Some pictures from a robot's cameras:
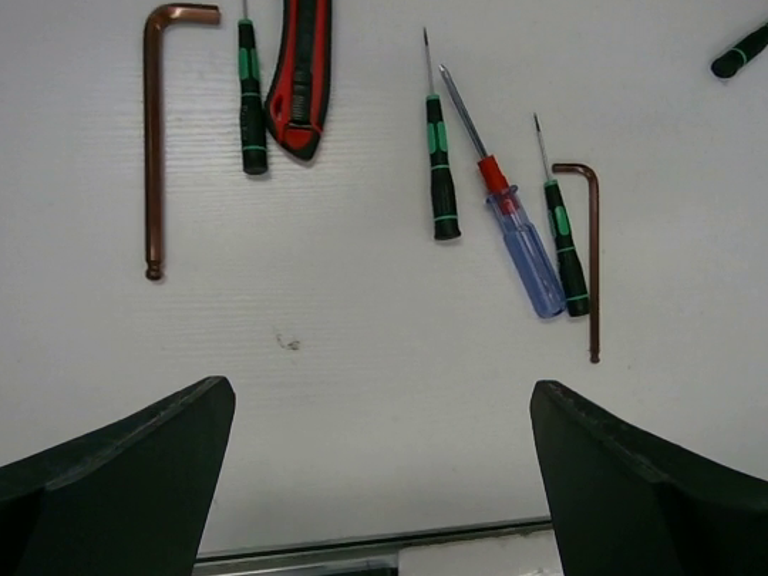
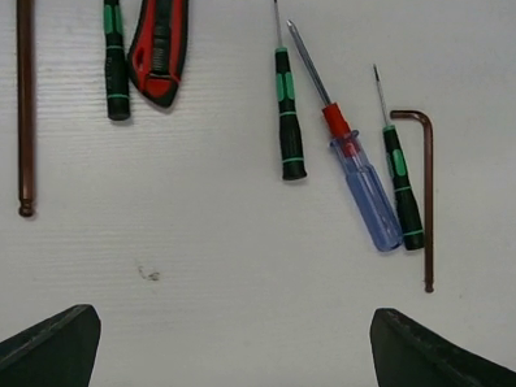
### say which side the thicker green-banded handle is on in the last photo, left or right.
right

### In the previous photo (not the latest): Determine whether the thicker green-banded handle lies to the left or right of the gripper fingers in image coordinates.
right

